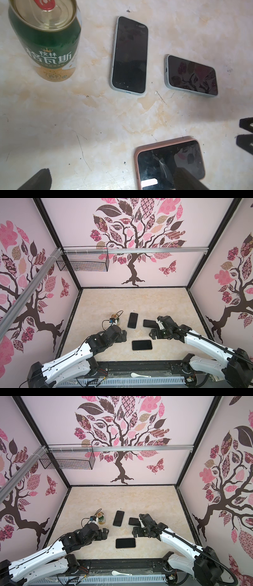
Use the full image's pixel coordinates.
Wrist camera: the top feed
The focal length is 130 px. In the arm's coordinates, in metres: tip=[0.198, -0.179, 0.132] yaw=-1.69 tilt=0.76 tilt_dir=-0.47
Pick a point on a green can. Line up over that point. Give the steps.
Green can: pixel (45, 36)
Where the gripper would land: (85, 154)
Error right in the picture ≈ -0.054 m
Error up in the picture ≈ 0.105 m
Picture right, in the arm's axes = (cos(yaw), sin(yaw)) = (cos(-1.69), sin(-1.69)) = (-0.119, -0.993)
Picture up, in the arm's axes = (-sin(yaw), cos(yaw)) = (0.993, -0.119)
Move = error right · picture right + error up · picture up = -0.054 · (-0.119, -0.993) + 0.105 · (0.993, -0.119) = (0.111, 0.041) m
Goal = tip + move = (0.198, -0.179) + (0.111, 0.041) = (0.309, -0.138) m
Length of the move = √(0.111² + 0.041²) = 0.118 m
Already lined up (within 0.02 m)? 0.118 ≥ 0.02, so no
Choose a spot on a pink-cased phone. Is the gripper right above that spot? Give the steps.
Pink-cased phone: pixel (165, 166)
Where the gripper would land: (85, 154)
Error right in the picture ≈ 0.145 m
Error up in the picture ≈ -0.025 m
Picture right, in the arm's axes = (cos(yaw), sin(yaw)) = (cos(-1.69), sin(-1.69)) = (-0.119, -0.993)
Picture up, in the arm's axes = (-sin(yaw), cos(yaw)) = (0.993, -0.119)
Move = error right · picture right + error up · picture up = 0.145 · (-0.119, -0.993) + (-0.025) · (0.993, -0.119) = (-0.042, -0.141) m
Goal = tip + move = (0.198, -0.179) + (-0.042, -0.141) = (0.156, -0.320) m
Length of the move = √((-0.042)² + (-0.141)²) = 0.147 m
Lined up (within 0.02 m)? 0.147 ≥ 0.02, so no
